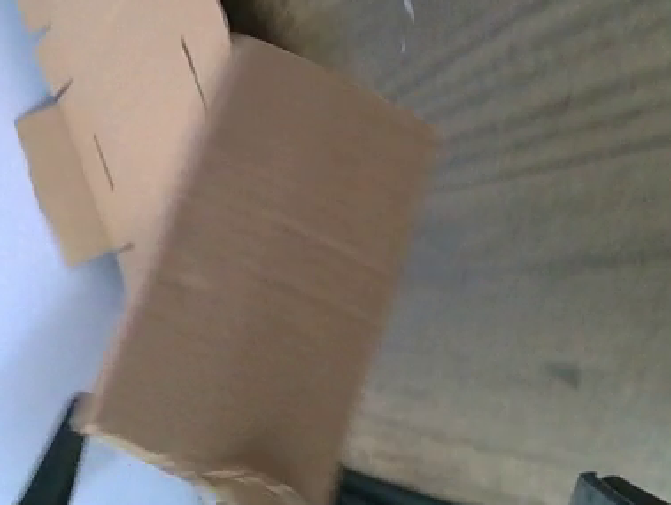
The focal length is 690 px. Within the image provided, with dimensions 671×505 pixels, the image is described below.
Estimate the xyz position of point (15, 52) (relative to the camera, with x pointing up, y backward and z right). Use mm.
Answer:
(229, -748, -364)

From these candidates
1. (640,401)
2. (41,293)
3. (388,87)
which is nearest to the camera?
(640,401)

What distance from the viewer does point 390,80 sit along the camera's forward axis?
0.34 meters

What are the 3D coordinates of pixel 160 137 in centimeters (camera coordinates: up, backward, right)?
(9.6, -56.5, -14.6)

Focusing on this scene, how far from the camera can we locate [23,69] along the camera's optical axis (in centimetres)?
75.3

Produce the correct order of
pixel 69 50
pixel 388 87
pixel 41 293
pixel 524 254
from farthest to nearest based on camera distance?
pixel 41 293
pixel 69 50
pixel 388 87
pixel 524 254

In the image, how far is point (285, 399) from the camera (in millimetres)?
135

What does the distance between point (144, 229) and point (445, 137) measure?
0.41 m

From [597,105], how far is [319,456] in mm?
184

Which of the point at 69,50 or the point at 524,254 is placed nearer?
the point at 524,254

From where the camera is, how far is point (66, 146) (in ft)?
2.45

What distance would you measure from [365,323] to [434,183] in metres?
0.20

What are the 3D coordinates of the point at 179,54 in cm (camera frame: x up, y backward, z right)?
(14.3, -49.0, -11.2)

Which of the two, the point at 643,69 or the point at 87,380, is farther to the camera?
the point at 87,380

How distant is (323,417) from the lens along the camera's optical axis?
0.14 metres

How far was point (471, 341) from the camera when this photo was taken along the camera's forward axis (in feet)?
1.16

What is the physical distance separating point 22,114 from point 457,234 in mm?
601

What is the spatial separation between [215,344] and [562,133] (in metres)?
0.19

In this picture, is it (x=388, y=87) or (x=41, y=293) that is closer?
(x=388, y=87)

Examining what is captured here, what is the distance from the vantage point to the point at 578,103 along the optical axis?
0.875ft

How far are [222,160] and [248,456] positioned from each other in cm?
6.0

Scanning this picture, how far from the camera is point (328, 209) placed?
0.487ft

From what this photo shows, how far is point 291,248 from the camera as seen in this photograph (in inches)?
5.64
